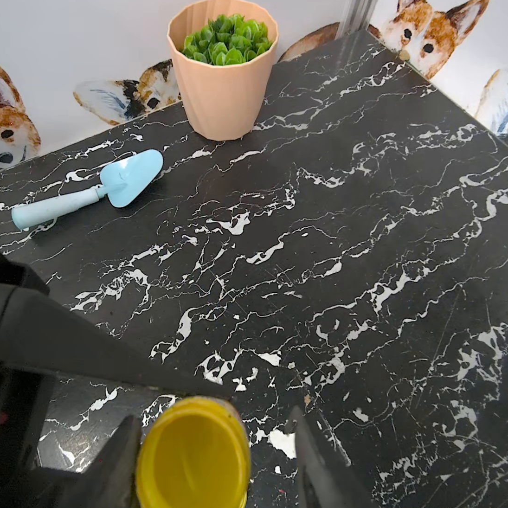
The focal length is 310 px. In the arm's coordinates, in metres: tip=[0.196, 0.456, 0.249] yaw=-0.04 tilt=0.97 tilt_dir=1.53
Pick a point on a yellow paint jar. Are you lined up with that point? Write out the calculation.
Yellow paint jar: at (190, 431)
Where the gripper would land if lowered vertically: (221, 432)
Offset right in the image ≈ -0.008 m
Offset up in the image ≈ 0.001 m
Image right, in the arm's axes = (cos(yaw), sin(yaw)) = (cos(-0.04), sin(-0.04)) = (0.999, -0.040)
Image up, in the arm's axes = (-sin(yaw), cos(yaw)) = (0.040, 0.999)
Move = offset right * image right + offset up * image up = -0.008 * (0.999, -0.040) + 0.001 * (0.040, 0.999) = (-0.008, 0.001) m
Goal = tip + move = (0.196, 0.456) + (-0.008, 0.001) = (0.188, 0.457) m
Length of the move = sqrt((-0.008)^2 + 0.001^2) = 0.008 m
Lined up (within 0.02 m)? 0.008 < 0.02, so yes
